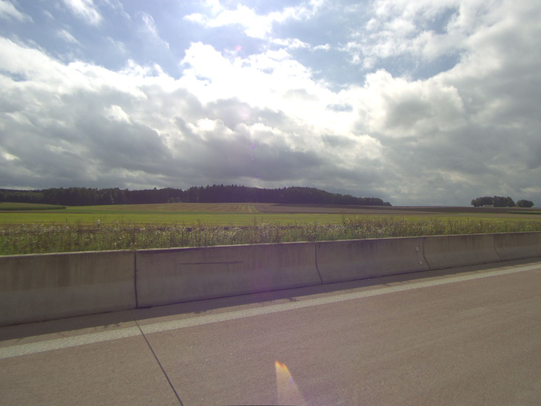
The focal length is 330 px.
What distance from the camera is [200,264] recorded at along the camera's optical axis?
18.1ft

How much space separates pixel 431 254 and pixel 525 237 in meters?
5.48

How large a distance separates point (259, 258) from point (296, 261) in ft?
2.75

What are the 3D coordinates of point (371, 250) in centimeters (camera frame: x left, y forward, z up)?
(-231, 769, -104)

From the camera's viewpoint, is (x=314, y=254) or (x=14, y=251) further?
(x=314, y=254)

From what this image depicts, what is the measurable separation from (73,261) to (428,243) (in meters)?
8.15

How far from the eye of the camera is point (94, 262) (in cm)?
471

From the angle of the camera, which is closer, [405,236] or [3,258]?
[3,258]

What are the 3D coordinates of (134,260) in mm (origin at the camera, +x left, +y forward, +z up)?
(2079, 4997, -843)

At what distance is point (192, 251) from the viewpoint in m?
5.50

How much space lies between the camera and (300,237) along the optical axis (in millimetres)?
6993

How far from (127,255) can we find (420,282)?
5.47m

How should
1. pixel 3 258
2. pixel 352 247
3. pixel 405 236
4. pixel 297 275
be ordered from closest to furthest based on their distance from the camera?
pixel 3 258
pixel 297 275
pixel 352 247
pixel 405 236

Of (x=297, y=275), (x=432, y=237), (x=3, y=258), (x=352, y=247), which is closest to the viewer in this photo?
(x=3, y=258)

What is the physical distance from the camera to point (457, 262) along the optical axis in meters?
9.23

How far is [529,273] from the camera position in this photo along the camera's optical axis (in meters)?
7.93

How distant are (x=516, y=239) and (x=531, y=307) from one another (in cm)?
735

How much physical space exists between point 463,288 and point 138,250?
577cm

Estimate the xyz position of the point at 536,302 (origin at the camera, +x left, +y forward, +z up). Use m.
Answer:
(-4.35, 5.57, -1.57)

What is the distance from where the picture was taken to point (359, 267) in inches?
288

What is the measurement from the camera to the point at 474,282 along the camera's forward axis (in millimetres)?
6865

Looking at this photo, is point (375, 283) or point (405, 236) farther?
point (405, 236)

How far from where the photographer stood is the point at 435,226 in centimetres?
1004
